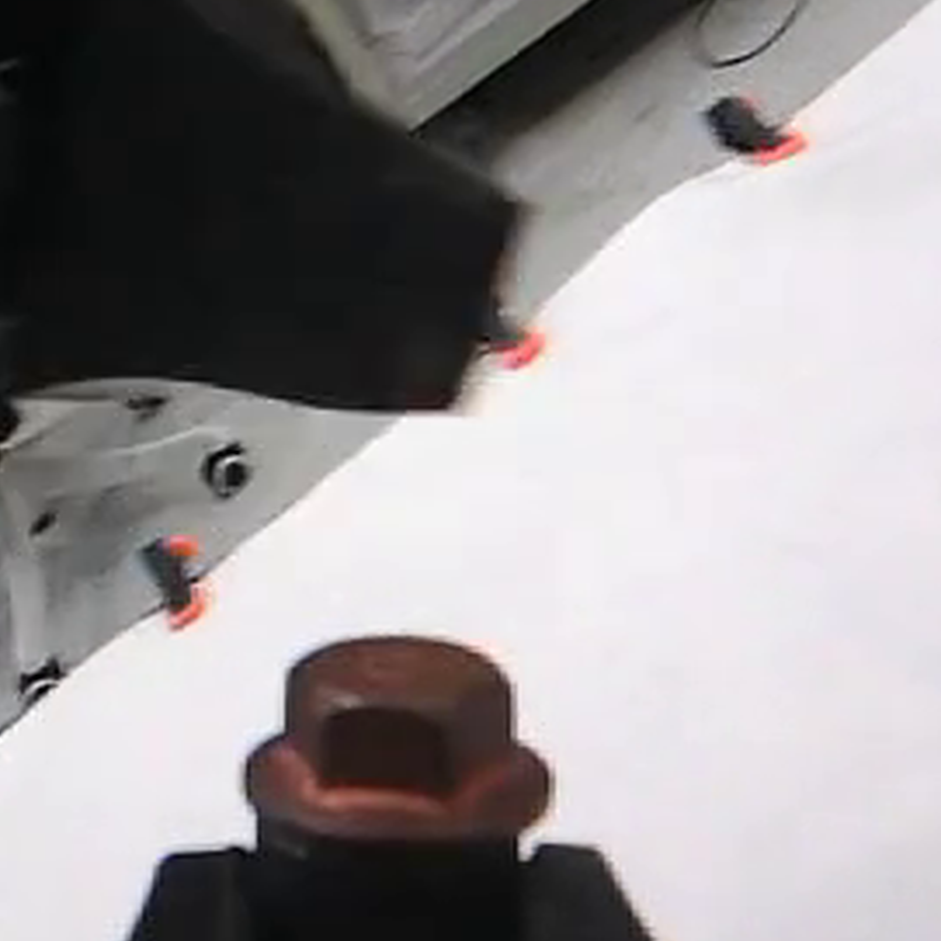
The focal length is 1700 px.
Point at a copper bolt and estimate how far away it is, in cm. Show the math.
Pixel: (401, 751)
Opposite edges: (276, 739), (515, 739)
Size in the image = 515 - 276 = 239 px
Physical size ≈ 1.5 cm
Depth = focal length · physical size / size in the image = 1700 · 1.5 / 239 = 10.7 cm
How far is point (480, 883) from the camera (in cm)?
10.4
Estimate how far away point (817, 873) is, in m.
0.432
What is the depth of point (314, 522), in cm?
68.6
